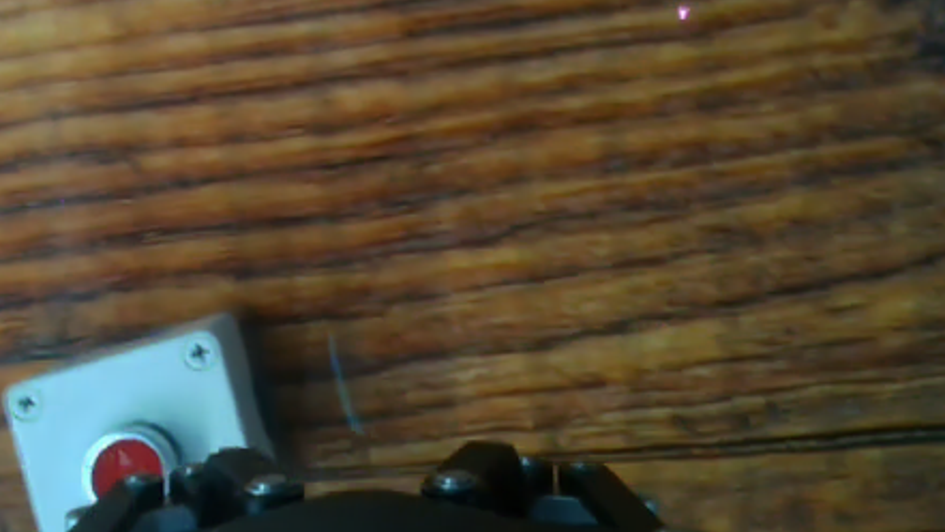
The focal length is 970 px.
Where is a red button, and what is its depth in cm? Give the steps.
Position in the image: (138, 455)
Edges: (90, 475), (155, 452)
Apparent span = √((155 − 90)² + (475 − 452)²) = 69 px
Actual span ≈ 2.1 cm
Distance from the camera = focal length × actual span ÷ apparent span = 970 × 2.1 ÷ 69 = 29.5 cm
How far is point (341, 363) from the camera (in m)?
0.39
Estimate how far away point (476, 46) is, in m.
0.39
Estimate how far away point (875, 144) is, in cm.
38.8
